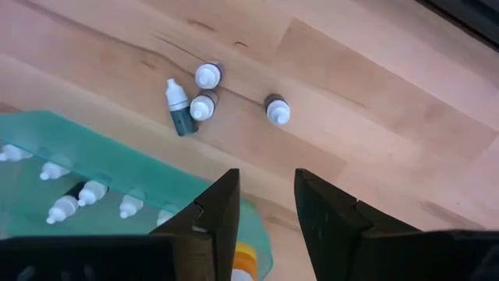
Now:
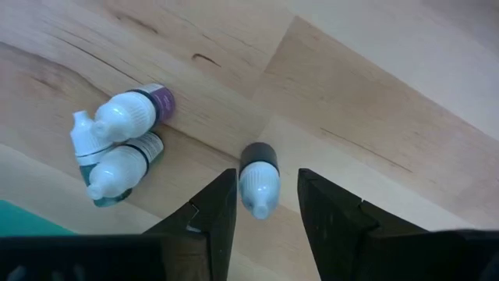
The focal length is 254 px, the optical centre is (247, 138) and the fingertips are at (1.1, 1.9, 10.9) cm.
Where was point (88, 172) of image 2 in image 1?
[176, 115]
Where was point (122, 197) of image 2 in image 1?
[197, 130]
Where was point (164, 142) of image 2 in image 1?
[217, 96]
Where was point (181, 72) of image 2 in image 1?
[227, 53]
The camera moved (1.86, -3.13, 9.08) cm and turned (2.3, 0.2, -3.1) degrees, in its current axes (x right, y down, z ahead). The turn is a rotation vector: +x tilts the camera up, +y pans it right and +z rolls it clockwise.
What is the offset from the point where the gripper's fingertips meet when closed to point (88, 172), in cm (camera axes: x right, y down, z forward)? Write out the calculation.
In image 1: (176, 115)
Lens distortion: small
Without the rotation = (176, 115) rotated by (-2.3, -0.2, 3.1) degrees = (176, 121)
Parallax in x = 176 − 88 = 88 px
Pixels from centre = 176 − 247 = -71 px
Depth = (focal length × move right − pixels from centre × move ahead) ÷ parallax = (254 × 1.86 − (-71) × 9.08) ÷ 88 = (472.44 − (-644.68)) ÷ 88 = 1117.12 ÷ 88 = 12.7 cm
Right of the camera = (x − centre x) × depth ÷ focal length = (88 − 247) × 12.7 ÷ 254 = -8.0 cm
Down from the camera = (y − centre y) × depth ÷ focal length = (172 − 138) × 12.7 ÷ 254 = 1.7 cm
From the fingertips = (right, down, depth) − fingertips = (-8.0, 1.7, 12.7) − (1.1, 1.9, 10.9) = (-9.1, -0.2, 1.8) cm
Between the fingers? no
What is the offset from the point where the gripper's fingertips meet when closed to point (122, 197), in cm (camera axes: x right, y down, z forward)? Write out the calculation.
In image 1: (197, 130)
Lens distortion: small
Without the rotation = (197, 130) rotated by (-2.3, -0.2, 3.1) degrees = (196, 137)
Parallax in x = 196 − 122 = 74 px
Pixels from centre = 196 − 247 = -51 px
Depth = (focal length × move right − pixels from centre × move ahead) ÷ parallax = (254 × 1.86 − (-51) × 9.08) ÷ 74 = (472.44 − (-463.08)) ÷ 74 = 935.52 ÷ 74 = 12.6 cm
Right of the camera = (x − centre x) × depth ÷ focal length = (122 − 247) × 12.6 ÷ 254 = -6.2 cm
Down from the camera = (y − centre y) × depth ÷ focal length = (197 − 138) × 12.6 ÷ 254 = 2.9 cm
From the fingertips = (right, down, depth) − fingertips = (-6.2, 2.9, 12.6) − (1.1, 1.9, 10.9) = (-7.3, 1.0, 1.7) cm
Between the fingers? no
